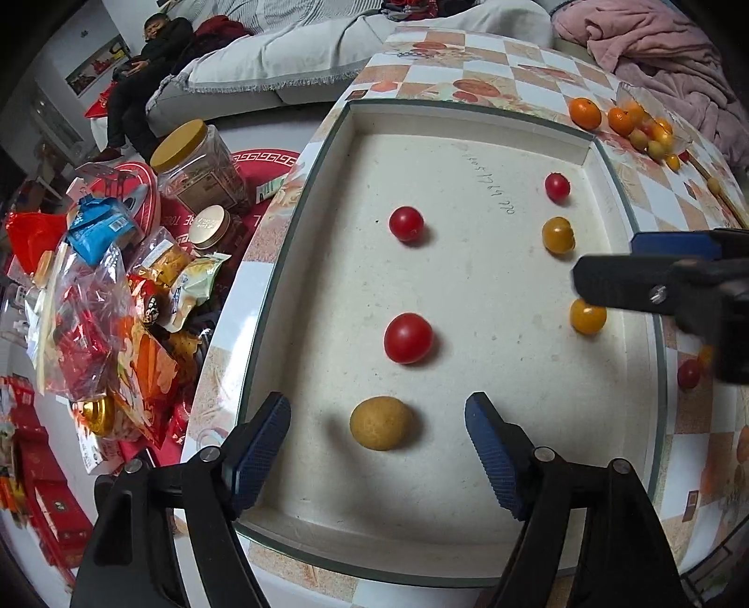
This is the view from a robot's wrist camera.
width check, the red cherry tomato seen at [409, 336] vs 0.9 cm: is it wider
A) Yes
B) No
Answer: A
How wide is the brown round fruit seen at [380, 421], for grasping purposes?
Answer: 2.5 cm
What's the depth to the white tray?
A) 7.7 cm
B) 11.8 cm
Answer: B
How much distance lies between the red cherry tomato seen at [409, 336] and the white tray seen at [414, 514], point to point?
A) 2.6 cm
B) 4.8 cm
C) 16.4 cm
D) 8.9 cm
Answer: D
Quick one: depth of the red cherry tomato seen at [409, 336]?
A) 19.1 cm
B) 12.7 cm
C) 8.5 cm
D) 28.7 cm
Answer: B
